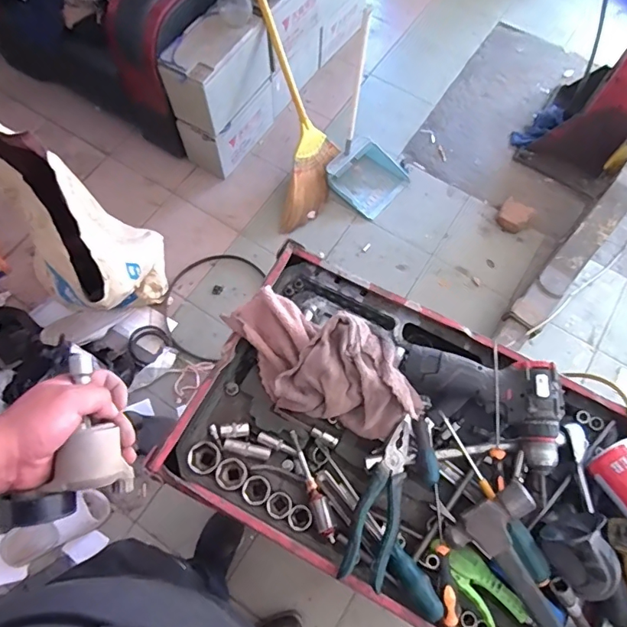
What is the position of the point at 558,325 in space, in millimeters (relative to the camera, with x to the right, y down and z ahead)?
(813, 39, 1576)

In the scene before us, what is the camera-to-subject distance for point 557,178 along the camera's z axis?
5.639 feet

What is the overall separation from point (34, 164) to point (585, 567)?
1.164m

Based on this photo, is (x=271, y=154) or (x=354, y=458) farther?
(x=271, y=154)

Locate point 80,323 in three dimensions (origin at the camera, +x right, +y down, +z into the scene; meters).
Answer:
(-0.703, 0.031, 1.434)

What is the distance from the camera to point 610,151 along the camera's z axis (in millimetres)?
1607

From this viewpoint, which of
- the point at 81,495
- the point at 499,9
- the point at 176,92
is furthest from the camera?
the point at 499,9

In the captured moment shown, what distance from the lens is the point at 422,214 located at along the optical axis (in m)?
1.710

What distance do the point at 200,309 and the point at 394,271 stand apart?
2.160 ft

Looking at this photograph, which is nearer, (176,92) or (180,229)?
(176,92)

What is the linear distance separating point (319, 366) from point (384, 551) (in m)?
0.232

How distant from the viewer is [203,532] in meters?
1.279

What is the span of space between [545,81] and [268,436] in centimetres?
193.9

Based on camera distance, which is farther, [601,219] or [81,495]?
[601,219]

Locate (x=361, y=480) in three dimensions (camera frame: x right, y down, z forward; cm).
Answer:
(6.5, 22.6, 64.2)

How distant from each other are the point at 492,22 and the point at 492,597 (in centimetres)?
222.6

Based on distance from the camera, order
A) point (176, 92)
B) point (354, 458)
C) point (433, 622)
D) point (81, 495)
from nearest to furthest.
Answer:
point (433, 622), point (354, 458), point (81, 495), point (176, 92)

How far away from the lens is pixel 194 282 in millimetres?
1600

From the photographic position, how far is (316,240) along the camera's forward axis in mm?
1636

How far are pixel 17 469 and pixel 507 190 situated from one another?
1.730m

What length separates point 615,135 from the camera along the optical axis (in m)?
1.578

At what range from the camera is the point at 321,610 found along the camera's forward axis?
125.1cm

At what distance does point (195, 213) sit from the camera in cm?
168.3
